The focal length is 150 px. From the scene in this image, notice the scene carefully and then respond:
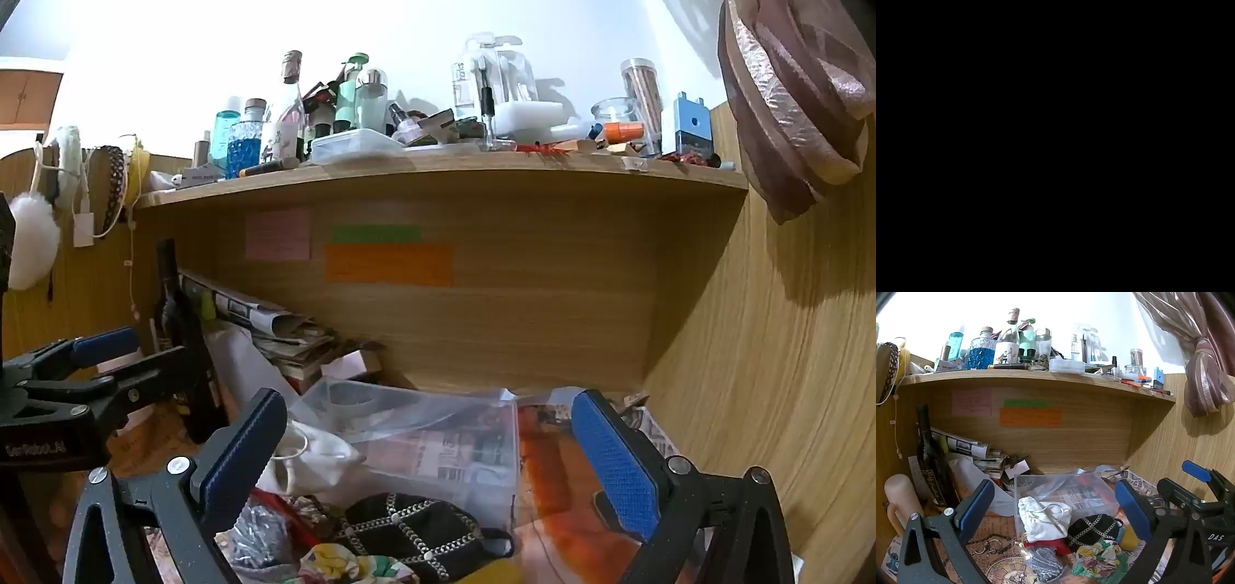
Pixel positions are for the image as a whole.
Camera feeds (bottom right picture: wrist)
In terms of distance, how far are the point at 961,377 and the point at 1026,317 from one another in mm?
380

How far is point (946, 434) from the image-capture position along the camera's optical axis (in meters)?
0.295

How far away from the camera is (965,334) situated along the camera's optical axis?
1.131 ft

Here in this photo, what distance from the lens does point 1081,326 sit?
1.245ft

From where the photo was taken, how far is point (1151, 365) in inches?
17.73

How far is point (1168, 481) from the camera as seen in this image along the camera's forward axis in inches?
4.23

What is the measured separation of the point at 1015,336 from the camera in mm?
247

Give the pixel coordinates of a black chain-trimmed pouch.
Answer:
(1093, 530)

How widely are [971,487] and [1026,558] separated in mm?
226

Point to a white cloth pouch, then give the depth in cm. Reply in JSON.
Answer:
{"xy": [1043, 517], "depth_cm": 20.3}

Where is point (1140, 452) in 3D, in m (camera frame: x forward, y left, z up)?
(0.512, -0.343, -0.058)

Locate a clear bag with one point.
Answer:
(1045, 566)

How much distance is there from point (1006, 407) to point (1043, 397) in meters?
0.124

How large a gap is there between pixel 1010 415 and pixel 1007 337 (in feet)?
0.842

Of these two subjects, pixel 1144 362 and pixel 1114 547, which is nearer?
pixel 1114 547

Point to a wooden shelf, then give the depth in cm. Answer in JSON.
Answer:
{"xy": [1031, 379], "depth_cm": 24.9}

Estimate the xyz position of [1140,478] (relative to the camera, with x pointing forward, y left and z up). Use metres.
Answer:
(0.499, -0.343, -0.162)

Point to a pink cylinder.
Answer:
(904, 499)

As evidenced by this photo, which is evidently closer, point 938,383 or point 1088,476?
point 938,383

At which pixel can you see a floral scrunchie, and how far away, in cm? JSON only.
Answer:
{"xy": [1097, 558], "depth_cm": 18.0}

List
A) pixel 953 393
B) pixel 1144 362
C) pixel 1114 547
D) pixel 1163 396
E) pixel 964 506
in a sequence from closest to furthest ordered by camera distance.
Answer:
pixel 964 506 < pixel 1114 547 < pixel 1163 396 < pixel 953 393 < pixel 1144 362

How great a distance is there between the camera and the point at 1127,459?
0.591 m

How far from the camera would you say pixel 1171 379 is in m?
0.338
